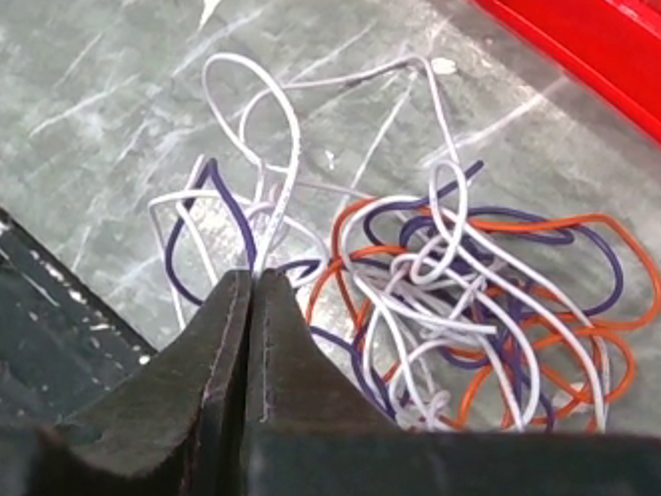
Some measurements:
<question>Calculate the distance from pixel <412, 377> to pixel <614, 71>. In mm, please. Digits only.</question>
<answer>99</answer>
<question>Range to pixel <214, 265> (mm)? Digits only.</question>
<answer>269</answer>
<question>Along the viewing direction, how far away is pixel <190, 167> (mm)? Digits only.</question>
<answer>274</answer>
